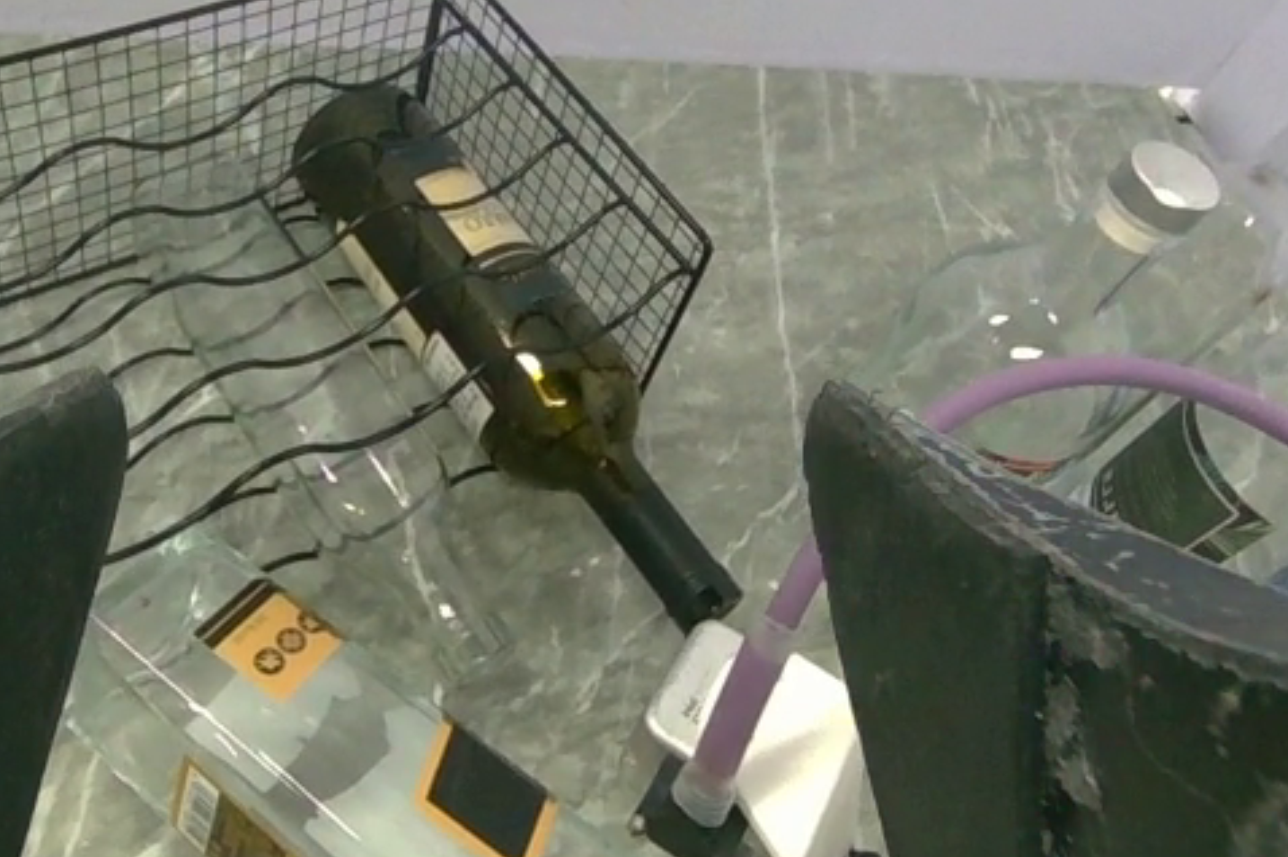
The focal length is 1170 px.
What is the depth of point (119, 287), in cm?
55.7
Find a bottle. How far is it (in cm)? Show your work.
Position in the image: (437, 243)
Edges: (456, 409), (588, 310)
Apparent span = sqrt((588 - 456)**2 + (409 - 310)**2) = 165 px
Real span ~ 7.2 cm
Depth = focal length * real span / apparent span = 1170 * 7.2 / 165 = 51.1 cm
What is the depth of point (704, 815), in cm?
24.8
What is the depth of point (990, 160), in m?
0.765
